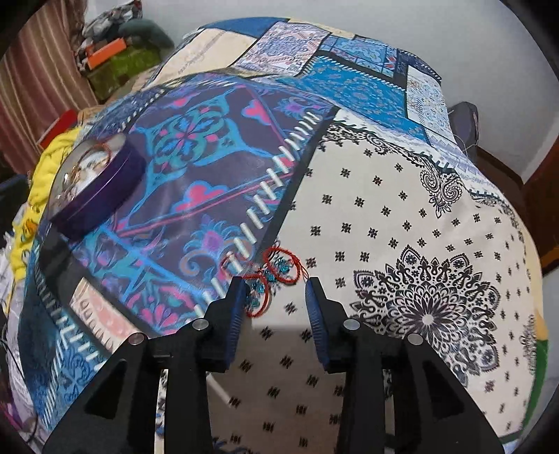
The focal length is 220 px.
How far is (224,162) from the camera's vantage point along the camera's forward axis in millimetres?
143

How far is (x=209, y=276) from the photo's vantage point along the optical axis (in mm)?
123

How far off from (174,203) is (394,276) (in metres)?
0.154

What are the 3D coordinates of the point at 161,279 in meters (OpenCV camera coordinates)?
(-0.070, 0.030, 0.121)

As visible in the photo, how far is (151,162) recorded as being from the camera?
15.8cm

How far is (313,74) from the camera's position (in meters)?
0.356

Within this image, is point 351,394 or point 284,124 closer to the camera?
point 351,394

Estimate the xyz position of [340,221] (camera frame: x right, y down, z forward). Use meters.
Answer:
(0.042, -0.006, 0.131)

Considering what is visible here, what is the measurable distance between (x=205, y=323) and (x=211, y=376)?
0.041m

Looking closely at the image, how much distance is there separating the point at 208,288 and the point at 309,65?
47.1cm

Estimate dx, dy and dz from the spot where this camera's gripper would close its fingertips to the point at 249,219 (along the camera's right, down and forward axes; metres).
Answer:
(-0.016, -0.044, 0.006)

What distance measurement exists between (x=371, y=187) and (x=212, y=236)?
0.111 metres

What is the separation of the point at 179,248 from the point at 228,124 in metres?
0.102

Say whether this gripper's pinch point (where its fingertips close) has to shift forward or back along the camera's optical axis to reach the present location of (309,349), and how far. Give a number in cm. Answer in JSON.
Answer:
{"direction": "back", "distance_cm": 2.5}

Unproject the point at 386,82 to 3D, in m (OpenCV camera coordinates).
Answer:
(0.253, -0.330, 0.344)

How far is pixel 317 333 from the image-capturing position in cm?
8.4

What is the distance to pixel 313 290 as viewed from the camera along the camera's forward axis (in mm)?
103

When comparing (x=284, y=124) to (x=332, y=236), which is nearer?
(x=332, y=236)

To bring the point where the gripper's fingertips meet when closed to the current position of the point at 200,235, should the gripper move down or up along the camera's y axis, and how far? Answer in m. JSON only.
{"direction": "up", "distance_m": 0.033}

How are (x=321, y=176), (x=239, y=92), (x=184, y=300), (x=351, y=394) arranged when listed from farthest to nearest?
1. (x=239, y=92)
2. (x=321, y=176)
3. (x=184, y=300)
4. (x=351, y=394)

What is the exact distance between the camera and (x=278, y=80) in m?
0.253

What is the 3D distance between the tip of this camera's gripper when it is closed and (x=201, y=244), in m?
0.054

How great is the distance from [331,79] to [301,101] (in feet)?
0.888

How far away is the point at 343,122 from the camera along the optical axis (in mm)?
165

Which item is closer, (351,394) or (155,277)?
(351,394)

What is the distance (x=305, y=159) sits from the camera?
14.0 cm

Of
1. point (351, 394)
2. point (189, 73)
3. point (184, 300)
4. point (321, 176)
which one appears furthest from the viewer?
point (189, 73)
